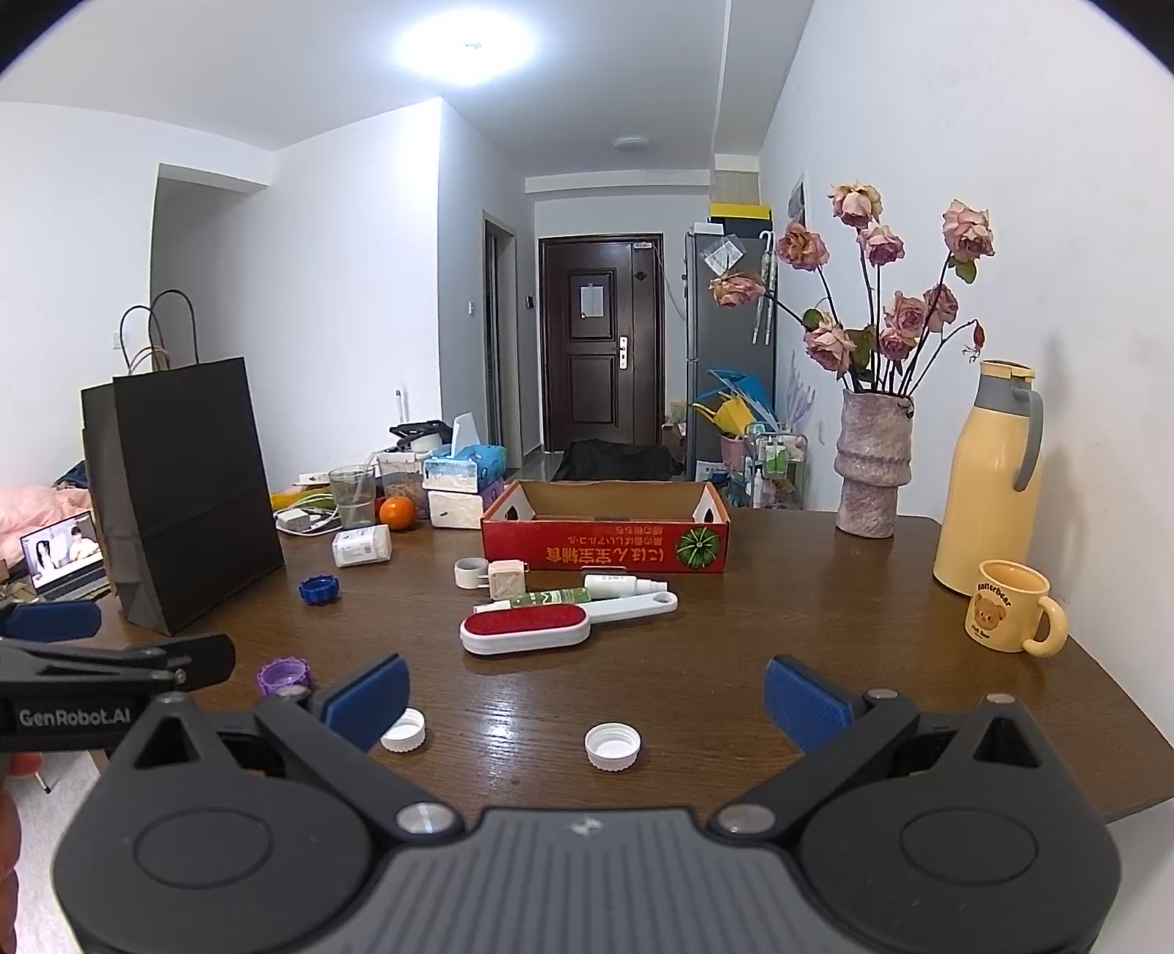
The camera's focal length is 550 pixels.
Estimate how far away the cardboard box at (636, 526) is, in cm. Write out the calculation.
Actual span ≈ 32.3 cm
Opposite edges: (481, 526), (728, 527)
Span in the image = √((728 - 481)² + (527 - 526)²) = 247 px
Distance = focal length · actual span / span in the image = 550 · 32.3 / 247 = 71.9 cm
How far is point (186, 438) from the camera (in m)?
0.556
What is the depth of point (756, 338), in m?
3.144
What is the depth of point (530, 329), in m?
4.790
